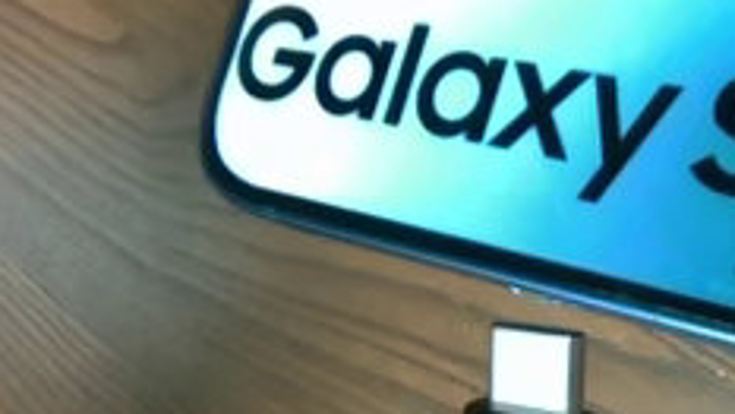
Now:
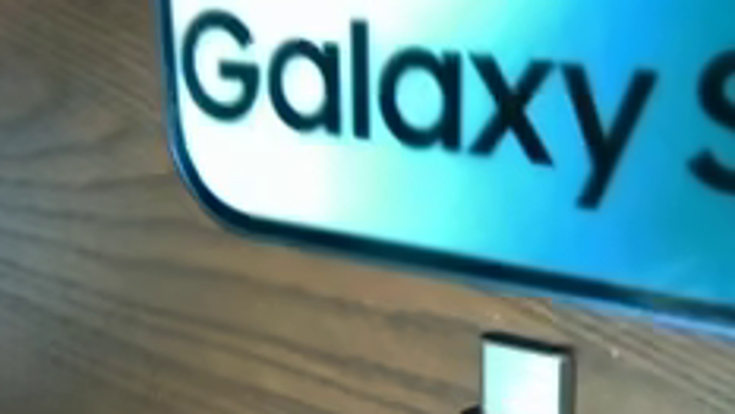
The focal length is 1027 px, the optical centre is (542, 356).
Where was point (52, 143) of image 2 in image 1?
hidden
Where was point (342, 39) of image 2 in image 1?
moved
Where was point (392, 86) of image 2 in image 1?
moved
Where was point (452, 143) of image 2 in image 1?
moved
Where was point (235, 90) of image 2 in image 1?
moved
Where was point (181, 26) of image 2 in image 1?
moved
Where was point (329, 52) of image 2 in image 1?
moved
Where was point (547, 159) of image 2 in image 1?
moved
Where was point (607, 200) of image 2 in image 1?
moved
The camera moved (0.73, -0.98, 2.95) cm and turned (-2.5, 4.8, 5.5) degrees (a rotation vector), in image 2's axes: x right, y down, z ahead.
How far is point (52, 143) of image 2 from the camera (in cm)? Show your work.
In image 1: hidden, so can't triangulate
Depth ≈ 32.2 cm
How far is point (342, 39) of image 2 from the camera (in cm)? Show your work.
In image 1: it moved, so can't triangulate
Depth ≈ 7.7 cm
